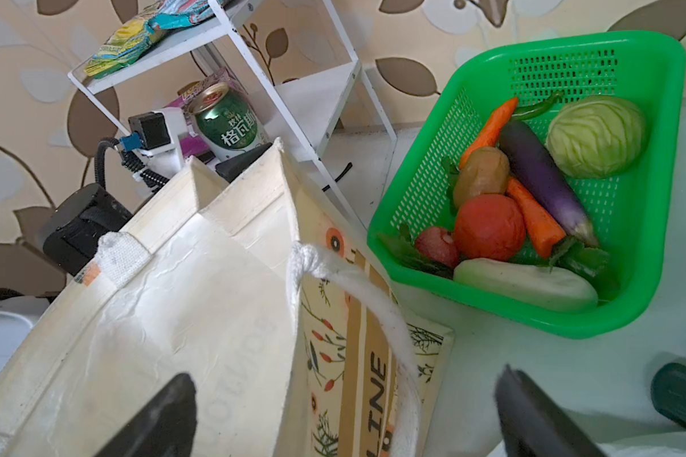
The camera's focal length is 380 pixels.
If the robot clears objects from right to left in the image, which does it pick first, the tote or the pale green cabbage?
the pale green cabbage

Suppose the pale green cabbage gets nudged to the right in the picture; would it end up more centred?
no

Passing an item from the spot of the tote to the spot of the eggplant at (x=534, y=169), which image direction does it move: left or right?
right

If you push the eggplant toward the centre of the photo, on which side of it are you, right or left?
right

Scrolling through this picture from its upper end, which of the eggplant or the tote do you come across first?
the eggplant

